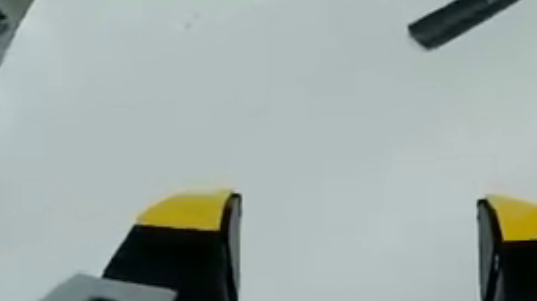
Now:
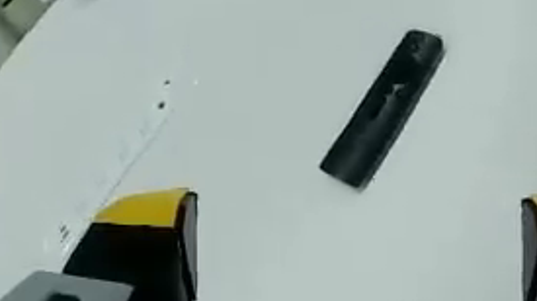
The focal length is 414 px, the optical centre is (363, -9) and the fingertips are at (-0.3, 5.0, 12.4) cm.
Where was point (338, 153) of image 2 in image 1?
[426, 23]
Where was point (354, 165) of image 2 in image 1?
[434, 34]
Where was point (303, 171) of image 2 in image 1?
[389, 31]
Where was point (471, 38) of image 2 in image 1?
out of view
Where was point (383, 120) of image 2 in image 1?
[468, 14]
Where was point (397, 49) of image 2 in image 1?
out of view
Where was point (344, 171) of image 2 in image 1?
[425, 35]
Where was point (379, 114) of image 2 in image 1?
[467, 9]
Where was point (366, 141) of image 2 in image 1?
[450, 23]
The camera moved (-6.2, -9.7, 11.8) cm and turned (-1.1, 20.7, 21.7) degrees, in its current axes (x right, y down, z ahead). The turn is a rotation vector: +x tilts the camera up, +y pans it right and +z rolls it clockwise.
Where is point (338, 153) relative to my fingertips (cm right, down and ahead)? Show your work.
In image 1: (426, 23)
Lens distortion: small
Without the rotation = (426, 23) rotated by (1.1, -20.7, -21.7) degrees = (284, 18)
Parallax in y = 18 - 153 = -135 px
Pixels from centre = 18 - (-9) = 27 px
Depth = (focal length · move down - pixels from centre · move ahead) / parallax = (414 · (-9.7) - 27 · 11.8) / (-135) = (-4015.8 - 318.6) / (-135) = -4334.4 / (-135) = 32.1 cm
Right of the camera ≈ -2.0 cm
Down from the camera ≈ 13.3 cm
Offset = (right, down, depth) - fingertips = (-2.0, 13.3, 32.1) - (-0.3, 5.0, 12.4) = (-1.7, 8.3, 19.7) cm
Would the fingertips close on that exact spot? no
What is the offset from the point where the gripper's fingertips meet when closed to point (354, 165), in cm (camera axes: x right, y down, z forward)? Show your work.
In image 1: (434, 34)
Lens distortion: too large to triangulate
Depth ≈ 30.0 cm
Right of the camera ≈ -0.7 cm
Down from the camera ≈ 13.4 cm
Offset = (right, down, depth) - fingertips = (-0.7, 13.4, 30.0) - (-0.3, 5.0, 12.4) = (-0.4, 8.4, 17.6) cm
Would the fingertips close on that exact spot? no
